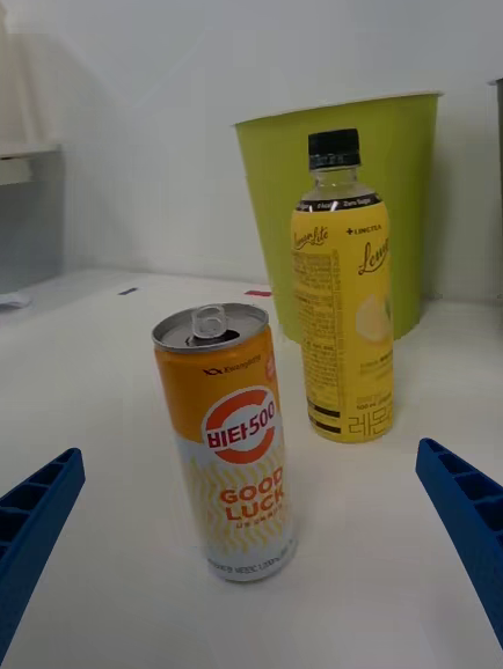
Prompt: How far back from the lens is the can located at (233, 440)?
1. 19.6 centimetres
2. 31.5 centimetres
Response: 1. 19.6 centimetres

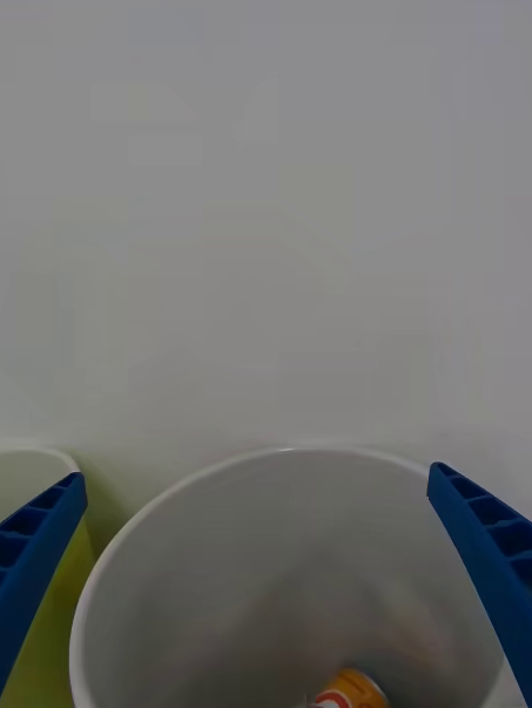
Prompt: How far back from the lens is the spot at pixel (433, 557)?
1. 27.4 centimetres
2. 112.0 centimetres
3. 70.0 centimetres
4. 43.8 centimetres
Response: 1. 27.4 centimetres

